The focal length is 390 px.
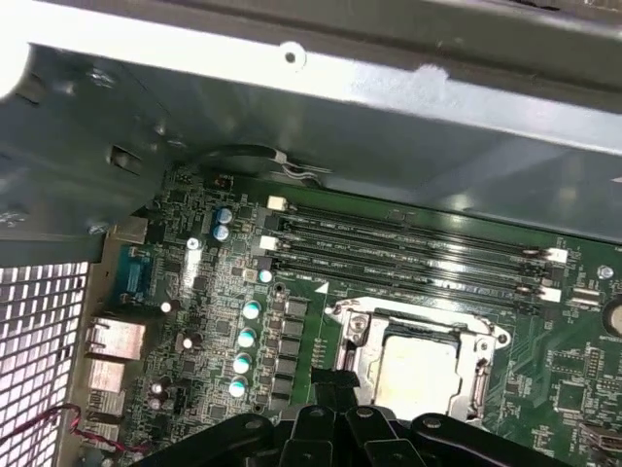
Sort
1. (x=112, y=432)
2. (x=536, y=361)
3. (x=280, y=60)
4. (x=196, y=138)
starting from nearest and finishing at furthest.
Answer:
1. (x=280, y=60)
2. (x=196, y=138)
3. (x=112, y=432)
4. (x=536, y=361)

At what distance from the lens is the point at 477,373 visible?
8.27 inches

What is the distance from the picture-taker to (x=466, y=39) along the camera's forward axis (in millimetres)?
62

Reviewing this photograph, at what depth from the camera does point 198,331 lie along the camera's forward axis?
0.695 ft

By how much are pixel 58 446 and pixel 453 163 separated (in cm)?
20.7

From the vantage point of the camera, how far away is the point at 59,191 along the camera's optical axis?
106 mm

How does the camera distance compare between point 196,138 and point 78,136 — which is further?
point 196,138

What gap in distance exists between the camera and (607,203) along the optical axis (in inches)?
5.59

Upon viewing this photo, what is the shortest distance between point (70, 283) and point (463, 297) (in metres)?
0.195

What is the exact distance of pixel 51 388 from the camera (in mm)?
161

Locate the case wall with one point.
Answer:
(321, 108)

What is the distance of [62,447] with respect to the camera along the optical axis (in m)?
0.175

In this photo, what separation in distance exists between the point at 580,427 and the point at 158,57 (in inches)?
10.78

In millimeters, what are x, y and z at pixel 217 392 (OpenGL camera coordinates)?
(-51, -85, -212)

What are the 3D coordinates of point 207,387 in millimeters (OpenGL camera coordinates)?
(-56, -82, -212)

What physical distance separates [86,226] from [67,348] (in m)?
0.068

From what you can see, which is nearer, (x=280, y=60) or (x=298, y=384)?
(x=280, y=60)

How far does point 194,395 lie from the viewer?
21.1 centimetres
